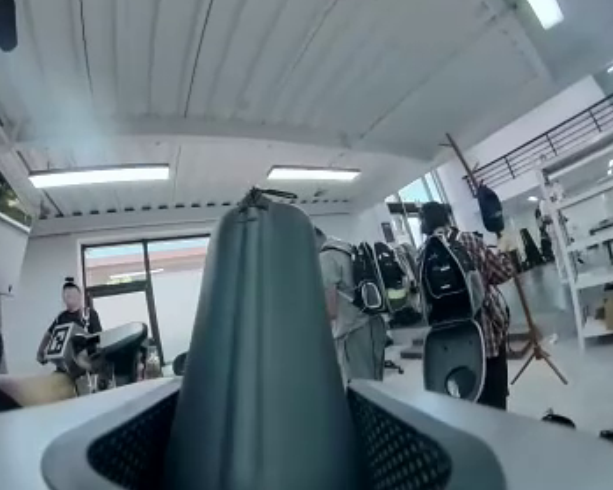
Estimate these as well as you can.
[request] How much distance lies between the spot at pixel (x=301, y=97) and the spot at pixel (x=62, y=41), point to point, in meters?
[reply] That's roughly 1.841 m.
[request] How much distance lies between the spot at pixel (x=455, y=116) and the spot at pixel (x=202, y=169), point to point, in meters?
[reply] That's roughly 3.154 m.
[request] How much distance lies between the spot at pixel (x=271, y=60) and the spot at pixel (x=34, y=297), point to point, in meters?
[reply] That's roughly 3.974 m.
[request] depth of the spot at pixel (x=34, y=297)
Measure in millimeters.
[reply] Roughly 2377 mm.
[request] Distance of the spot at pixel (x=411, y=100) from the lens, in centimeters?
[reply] It's 256.1 cm away.
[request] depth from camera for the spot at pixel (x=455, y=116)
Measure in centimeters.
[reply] I'd say 299.8 cm.
